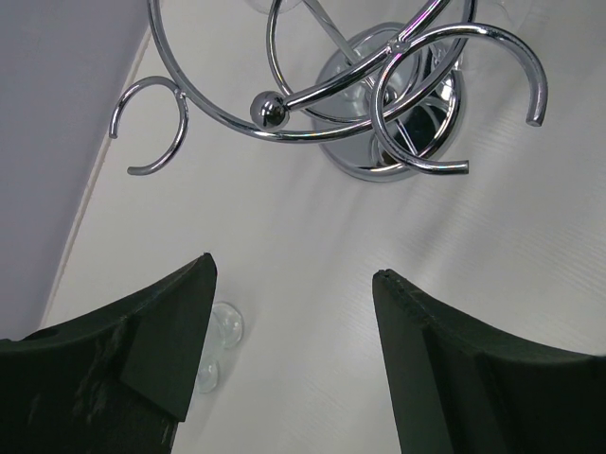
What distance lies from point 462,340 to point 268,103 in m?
0.09

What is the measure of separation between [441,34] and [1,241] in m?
0.58

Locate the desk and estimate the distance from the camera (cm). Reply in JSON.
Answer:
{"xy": [283, 247], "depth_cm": 40.8}

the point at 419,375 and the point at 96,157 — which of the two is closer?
the point at 419,375

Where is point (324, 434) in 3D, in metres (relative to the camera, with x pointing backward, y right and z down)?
(-0.391, 0.020, 0.216)

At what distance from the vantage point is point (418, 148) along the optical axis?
0.34m

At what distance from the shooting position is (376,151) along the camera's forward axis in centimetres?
35.0

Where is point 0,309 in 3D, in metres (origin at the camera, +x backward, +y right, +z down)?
(-0.528, -0.439, 0.113)

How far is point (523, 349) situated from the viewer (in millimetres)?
69

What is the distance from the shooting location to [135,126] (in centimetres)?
49.5

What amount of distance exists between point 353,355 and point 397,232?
13.3cm

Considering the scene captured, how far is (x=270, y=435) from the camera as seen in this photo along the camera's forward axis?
416 mm

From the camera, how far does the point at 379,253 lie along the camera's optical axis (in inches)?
14.44

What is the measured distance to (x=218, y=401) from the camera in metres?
0.44

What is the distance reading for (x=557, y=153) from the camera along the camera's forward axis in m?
0.31

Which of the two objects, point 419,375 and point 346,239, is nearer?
point 419,375

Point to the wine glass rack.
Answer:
[268, 112]

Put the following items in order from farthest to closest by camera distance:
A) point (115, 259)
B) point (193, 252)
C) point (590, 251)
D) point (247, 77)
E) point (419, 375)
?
point (115, 259) > point (193, 252) > point (247, 77) > point (590, 251) > point (419, 375)

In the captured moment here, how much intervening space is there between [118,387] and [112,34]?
52.3 cm
